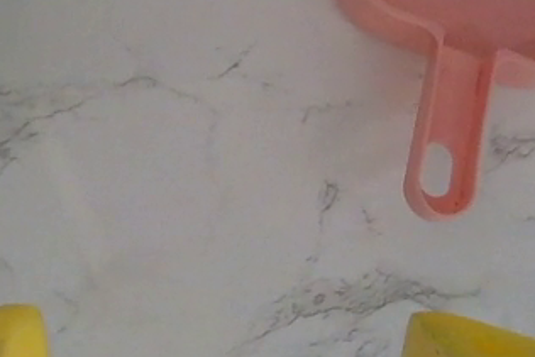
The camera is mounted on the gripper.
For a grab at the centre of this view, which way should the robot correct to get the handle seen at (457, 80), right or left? Right
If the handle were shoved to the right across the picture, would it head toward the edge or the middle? The edge
